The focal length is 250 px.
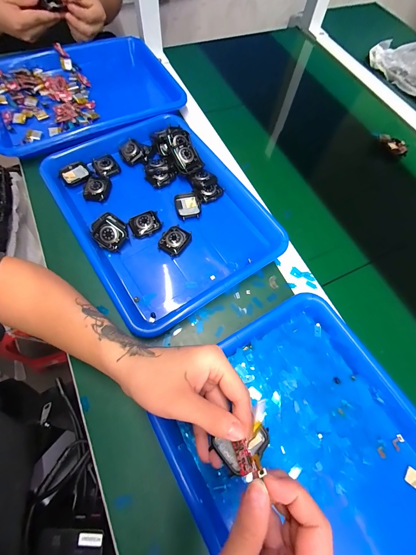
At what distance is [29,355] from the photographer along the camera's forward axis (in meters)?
0.815

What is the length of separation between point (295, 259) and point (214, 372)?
0.752ft

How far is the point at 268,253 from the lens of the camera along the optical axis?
341 millimetres

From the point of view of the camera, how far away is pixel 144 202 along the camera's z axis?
0.399 m

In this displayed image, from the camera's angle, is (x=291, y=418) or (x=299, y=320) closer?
(x=291, y=418)

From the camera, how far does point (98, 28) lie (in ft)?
1.841

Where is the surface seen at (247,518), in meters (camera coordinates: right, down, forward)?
(0.026, 0.161, 0.165)

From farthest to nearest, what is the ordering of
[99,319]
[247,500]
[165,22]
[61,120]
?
[165,22] → [61,120] → [99,319] → [247,500]

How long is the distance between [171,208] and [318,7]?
2.245 ft

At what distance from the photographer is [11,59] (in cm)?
47.3

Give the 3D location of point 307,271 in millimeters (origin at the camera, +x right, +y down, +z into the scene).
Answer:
(146, -9, 363)

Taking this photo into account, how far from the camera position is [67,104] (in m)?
0.450

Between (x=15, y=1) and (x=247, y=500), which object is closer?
(x=247, y=500)

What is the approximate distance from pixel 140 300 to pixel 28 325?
0.121 meters

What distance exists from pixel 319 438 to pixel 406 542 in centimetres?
12.0

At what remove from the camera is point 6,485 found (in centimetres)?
27.1

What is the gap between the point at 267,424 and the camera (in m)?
0.278

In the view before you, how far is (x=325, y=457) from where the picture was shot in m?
0.268

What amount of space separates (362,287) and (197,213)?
0.494 m

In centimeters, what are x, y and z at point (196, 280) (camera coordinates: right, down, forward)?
(-1.6, 0.4, 34.5)

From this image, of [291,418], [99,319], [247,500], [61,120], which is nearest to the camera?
[247,500]

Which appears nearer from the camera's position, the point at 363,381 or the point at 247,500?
the point at 247,500

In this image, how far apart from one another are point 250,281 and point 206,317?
0.081 m
